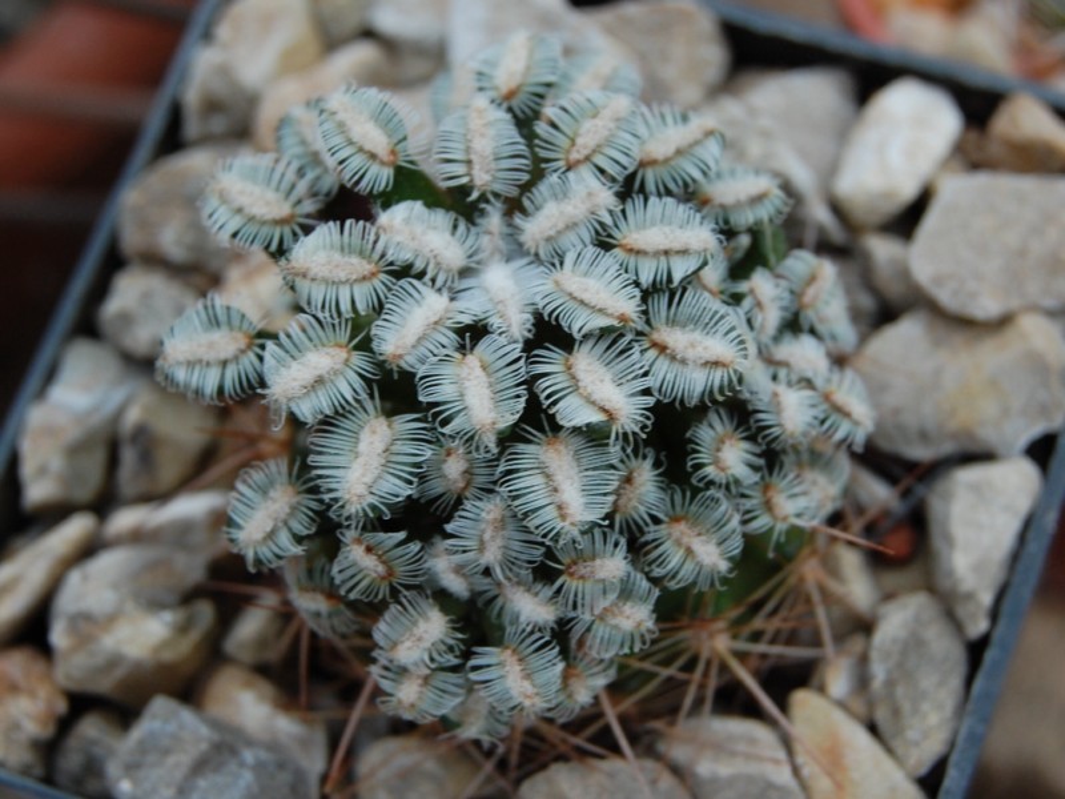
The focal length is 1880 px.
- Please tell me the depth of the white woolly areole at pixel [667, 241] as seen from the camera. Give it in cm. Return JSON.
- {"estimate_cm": 11.2}
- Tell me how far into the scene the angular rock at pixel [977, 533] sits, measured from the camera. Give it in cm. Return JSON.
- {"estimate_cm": 12.8}
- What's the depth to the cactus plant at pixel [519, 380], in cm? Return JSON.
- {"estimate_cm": 10.9}
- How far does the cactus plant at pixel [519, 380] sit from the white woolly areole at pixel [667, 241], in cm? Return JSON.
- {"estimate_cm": 1.2}
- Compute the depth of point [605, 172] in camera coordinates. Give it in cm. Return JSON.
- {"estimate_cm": 11.6}
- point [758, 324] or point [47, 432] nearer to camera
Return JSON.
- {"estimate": "point [758, 324]"}
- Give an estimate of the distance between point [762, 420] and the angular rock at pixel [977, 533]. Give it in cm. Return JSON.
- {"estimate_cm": 2.1}
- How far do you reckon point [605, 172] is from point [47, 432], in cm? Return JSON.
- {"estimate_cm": 5.2}
